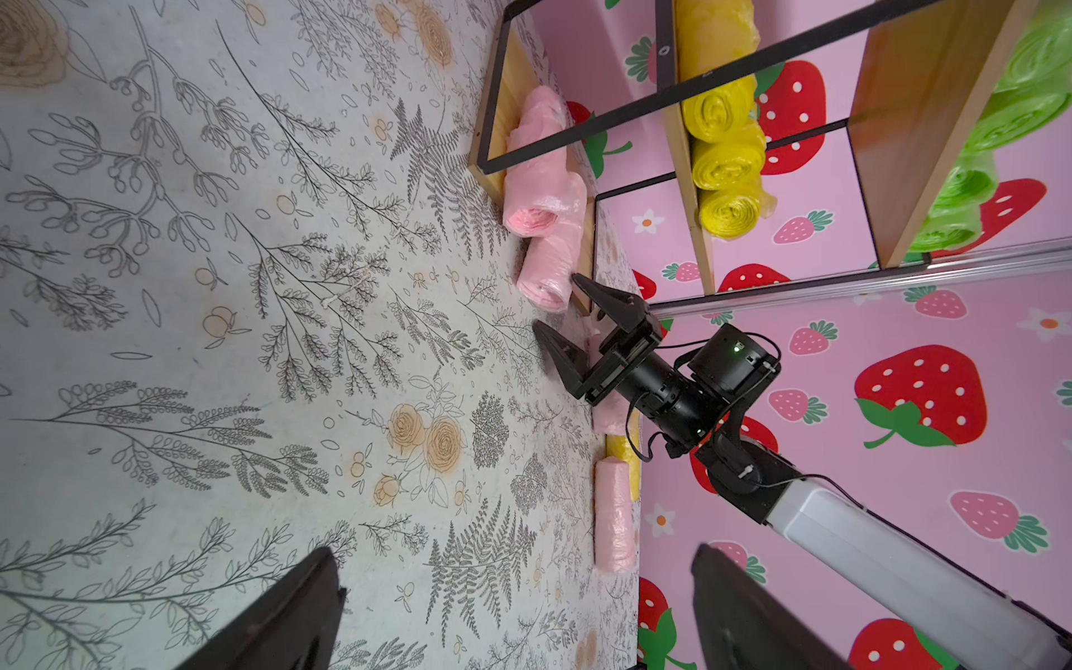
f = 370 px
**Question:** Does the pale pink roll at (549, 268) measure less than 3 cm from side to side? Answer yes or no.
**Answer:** No

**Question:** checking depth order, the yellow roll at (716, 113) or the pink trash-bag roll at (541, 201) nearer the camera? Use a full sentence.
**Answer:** The nearer to the camera, of the yellow roll at (716, 113) and the pink trash-bag roll at (541, 201), is the yellow roll.

